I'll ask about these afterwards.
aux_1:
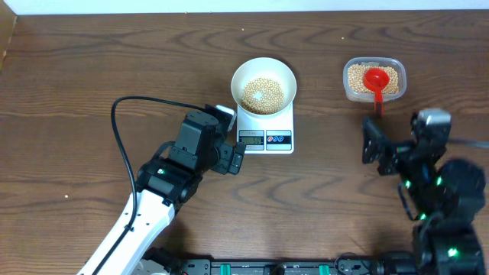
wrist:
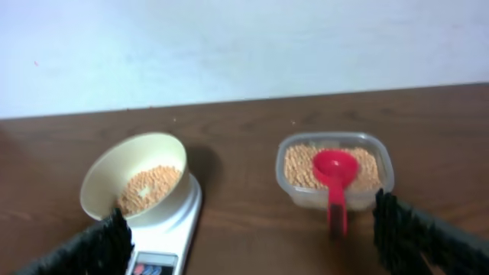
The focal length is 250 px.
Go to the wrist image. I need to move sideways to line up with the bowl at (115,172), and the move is 223 millimeters to the left.
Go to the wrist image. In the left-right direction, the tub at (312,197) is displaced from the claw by 96 millimeters to the right.
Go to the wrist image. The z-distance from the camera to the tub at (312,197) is 345 millimeters.
